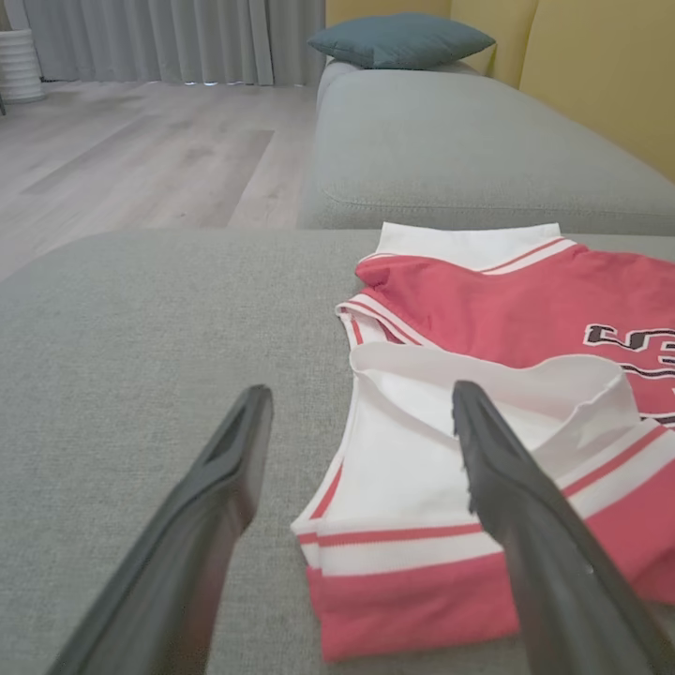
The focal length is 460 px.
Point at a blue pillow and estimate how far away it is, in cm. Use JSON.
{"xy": [412, 40], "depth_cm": 142.5}
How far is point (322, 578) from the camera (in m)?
0.151
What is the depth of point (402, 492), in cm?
17.3
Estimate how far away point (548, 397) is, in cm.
20.0
